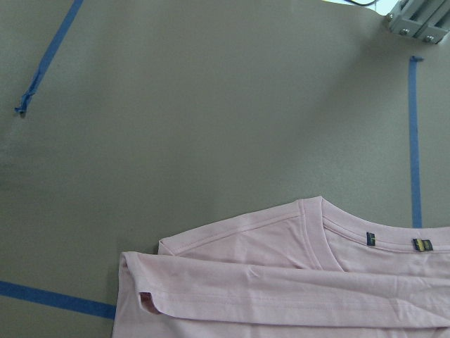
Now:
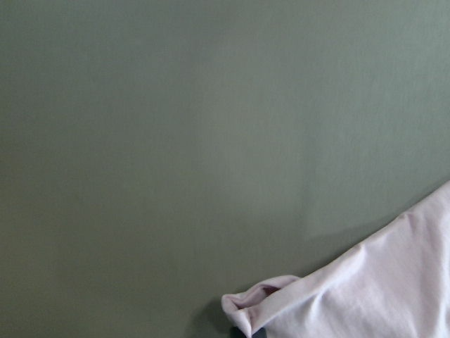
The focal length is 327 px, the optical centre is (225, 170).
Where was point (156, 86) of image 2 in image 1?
out of view
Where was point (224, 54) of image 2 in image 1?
out of view
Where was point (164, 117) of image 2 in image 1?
out of view
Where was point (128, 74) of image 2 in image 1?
out of view
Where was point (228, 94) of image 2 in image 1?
out of view
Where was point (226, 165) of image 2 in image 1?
out of view
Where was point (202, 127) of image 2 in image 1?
out of view
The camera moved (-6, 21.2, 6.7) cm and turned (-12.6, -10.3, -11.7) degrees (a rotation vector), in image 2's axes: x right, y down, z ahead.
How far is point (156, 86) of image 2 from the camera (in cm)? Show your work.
In image 1: out of view, so can't triangulate
Depth by eye ≈ 19.9 cm
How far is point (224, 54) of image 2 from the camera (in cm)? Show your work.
In image 1: out of view, so can't triangulate
Depth by eye ≈ 20.2 cm
